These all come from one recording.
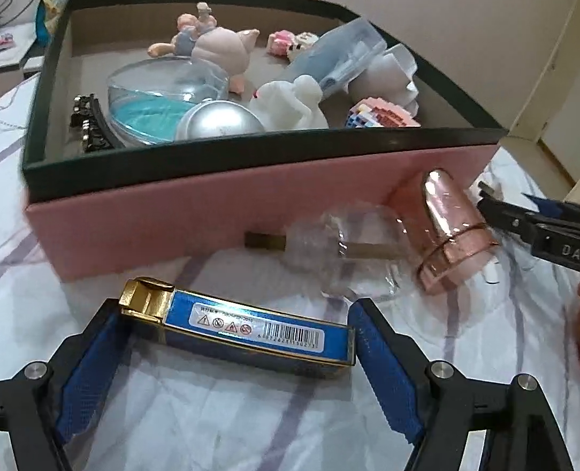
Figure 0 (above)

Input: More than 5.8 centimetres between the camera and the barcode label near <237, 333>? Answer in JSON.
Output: {"result": true}
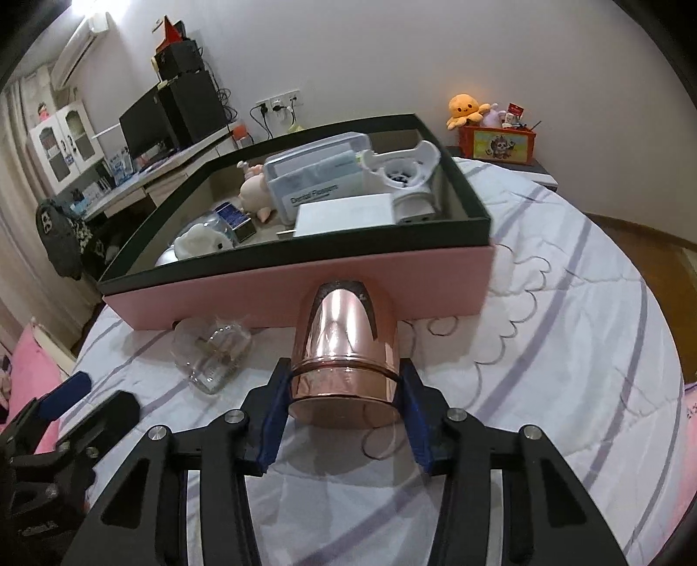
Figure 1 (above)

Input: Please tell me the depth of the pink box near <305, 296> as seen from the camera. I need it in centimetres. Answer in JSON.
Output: {"result_cm": 12.7}
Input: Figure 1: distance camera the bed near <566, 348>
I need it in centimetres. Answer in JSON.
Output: {"result_cm": 10.3}
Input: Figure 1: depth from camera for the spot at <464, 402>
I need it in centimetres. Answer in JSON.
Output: {"result_cm": 10.5}
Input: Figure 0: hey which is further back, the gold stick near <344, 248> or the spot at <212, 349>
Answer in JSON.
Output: {"result": "gold stick near <344, 248>"}
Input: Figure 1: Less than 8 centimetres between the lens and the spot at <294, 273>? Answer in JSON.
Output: {"result": false}
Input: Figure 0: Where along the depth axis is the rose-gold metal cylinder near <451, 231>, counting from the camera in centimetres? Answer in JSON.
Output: {"result_cm": 13.9}
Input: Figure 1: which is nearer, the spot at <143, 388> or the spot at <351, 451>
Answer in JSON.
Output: {"result": "spot at <351, 451>"}
